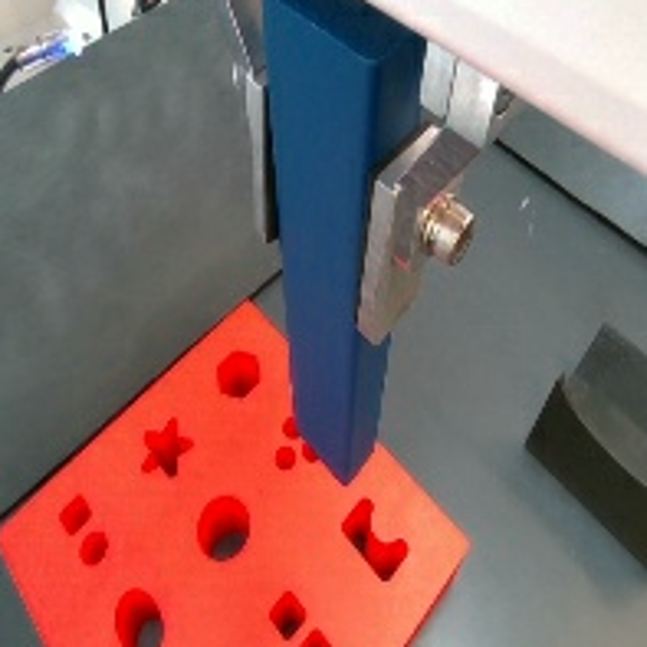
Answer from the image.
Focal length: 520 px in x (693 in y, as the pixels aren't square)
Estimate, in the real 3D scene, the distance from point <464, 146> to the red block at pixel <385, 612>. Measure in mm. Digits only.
256
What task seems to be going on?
inserting a peg into a shaped hole
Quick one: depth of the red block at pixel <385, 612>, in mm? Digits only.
315
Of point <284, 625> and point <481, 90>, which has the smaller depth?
point <481, 90>
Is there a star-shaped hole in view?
yes
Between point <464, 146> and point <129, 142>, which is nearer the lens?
point <464, 146>
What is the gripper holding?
a long blue bar
